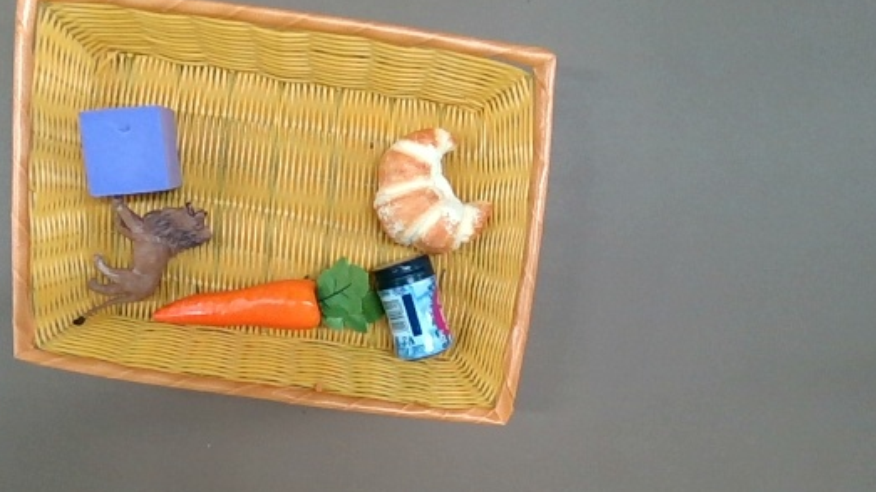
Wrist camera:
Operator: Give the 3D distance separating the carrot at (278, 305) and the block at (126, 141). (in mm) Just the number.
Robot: 168
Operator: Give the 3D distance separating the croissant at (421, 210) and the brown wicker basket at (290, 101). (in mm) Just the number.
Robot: 142
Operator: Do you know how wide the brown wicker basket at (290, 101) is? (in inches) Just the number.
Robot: 15
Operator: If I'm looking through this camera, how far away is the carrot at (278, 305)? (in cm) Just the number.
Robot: 52
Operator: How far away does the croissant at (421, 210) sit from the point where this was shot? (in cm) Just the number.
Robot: 50
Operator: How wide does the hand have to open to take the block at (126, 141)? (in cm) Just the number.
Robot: 7
